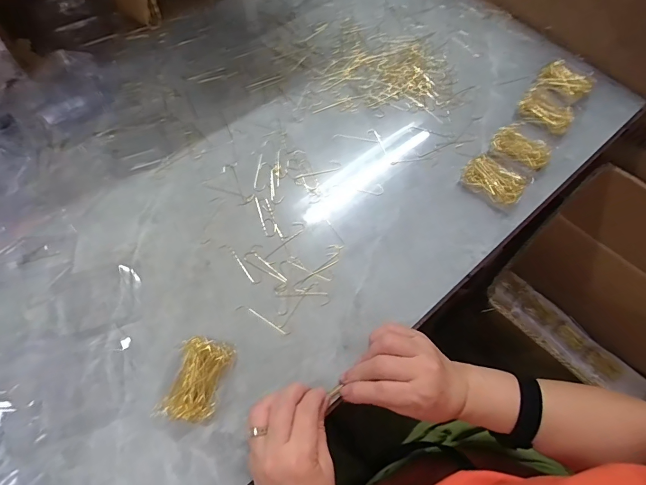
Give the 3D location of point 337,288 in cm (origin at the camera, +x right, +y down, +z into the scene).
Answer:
(1.6, 5.0, 40.7)

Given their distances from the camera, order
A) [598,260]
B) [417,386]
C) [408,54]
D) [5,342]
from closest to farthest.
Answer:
[417,386]
[5,342]
[408,54]
[598,260]

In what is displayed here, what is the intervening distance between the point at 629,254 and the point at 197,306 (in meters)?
0.732

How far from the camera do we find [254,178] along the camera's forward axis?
1.552ft

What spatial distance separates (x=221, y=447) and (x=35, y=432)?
16.5cm

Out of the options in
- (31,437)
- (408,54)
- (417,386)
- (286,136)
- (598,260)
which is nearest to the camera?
(417,386)

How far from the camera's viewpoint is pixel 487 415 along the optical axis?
1.169 feet

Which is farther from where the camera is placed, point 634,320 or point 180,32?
point 634,320

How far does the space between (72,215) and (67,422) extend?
224 mm

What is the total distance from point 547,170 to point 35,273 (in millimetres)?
615

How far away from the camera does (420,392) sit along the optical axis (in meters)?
0.319

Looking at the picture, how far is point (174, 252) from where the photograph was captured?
430 mm

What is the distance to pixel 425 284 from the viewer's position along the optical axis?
407mm

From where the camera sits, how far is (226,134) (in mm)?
505

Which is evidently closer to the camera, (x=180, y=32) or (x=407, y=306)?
(x=407, y=306)

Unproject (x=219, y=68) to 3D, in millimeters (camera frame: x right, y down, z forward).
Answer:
(-152, -258, 560)

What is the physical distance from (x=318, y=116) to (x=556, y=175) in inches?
12.95

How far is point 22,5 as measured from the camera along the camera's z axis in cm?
59.1

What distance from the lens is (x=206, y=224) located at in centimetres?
44.4

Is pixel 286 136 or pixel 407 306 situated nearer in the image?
pixel 407 306

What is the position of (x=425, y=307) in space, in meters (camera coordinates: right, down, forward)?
(0.110, 0.069, 0.391)

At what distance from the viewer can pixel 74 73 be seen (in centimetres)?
53.2

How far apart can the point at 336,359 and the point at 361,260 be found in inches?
4.41
